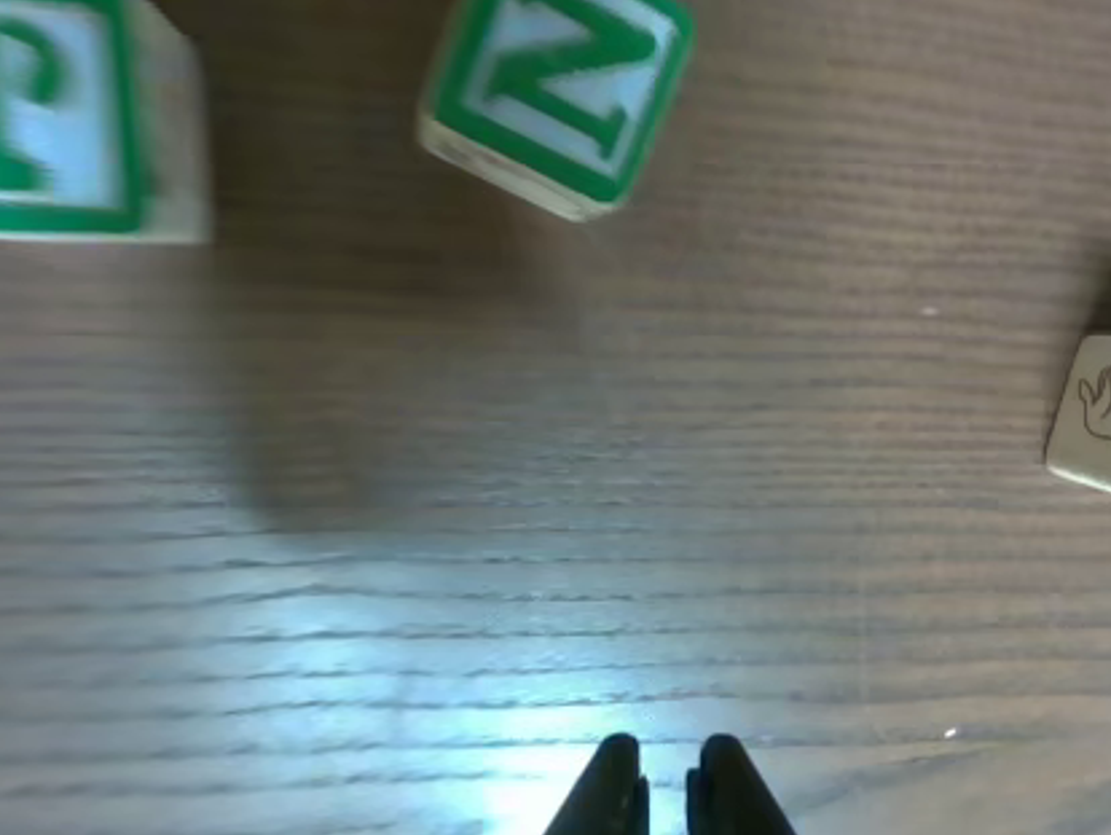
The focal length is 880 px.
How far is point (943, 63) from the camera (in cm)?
16.0
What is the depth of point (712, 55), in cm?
14.9
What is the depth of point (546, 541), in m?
0.160
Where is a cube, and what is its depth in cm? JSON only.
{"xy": [562, 60], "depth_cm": 11.5}
